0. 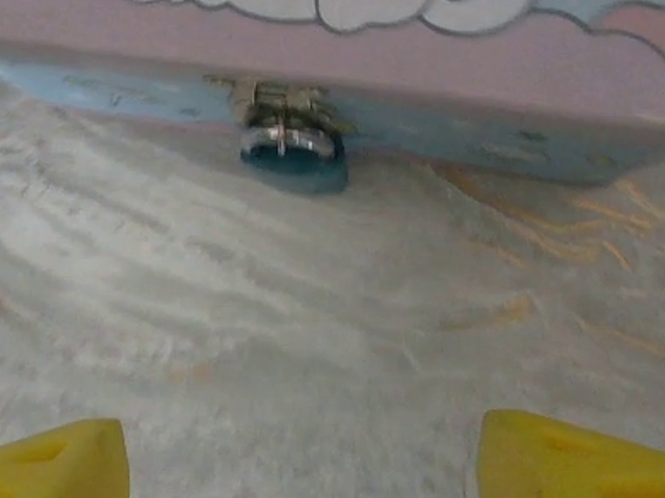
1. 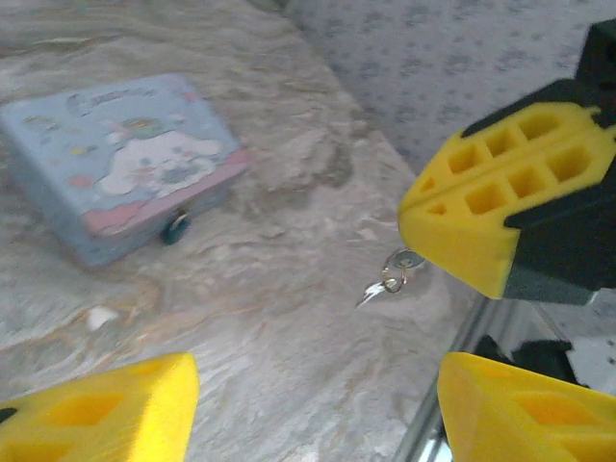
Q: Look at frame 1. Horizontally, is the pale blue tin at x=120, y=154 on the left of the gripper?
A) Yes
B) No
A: A
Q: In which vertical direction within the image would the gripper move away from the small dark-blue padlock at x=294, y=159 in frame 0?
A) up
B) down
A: B
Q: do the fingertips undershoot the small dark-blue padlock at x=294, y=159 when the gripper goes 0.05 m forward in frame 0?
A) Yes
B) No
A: A
